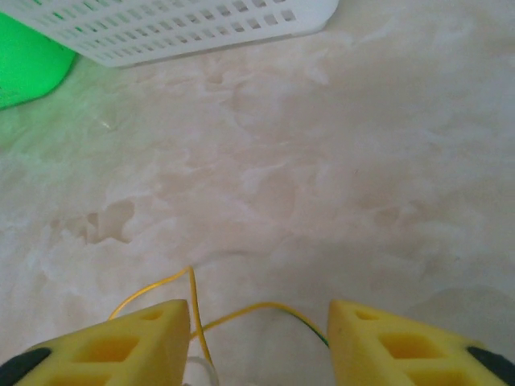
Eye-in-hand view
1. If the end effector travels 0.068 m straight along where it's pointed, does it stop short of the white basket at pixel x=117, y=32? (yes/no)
yes
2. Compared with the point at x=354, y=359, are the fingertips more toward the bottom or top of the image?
top
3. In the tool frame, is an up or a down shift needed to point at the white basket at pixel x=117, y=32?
up
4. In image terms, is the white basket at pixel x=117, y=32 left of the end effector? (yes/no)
yes
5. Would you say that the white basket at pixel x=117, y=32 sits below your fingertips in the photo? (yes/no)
no
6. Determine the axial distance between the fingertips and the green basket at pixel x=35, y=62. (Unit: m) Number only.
0.225
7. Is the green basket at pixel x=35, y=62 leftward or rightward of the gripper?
left
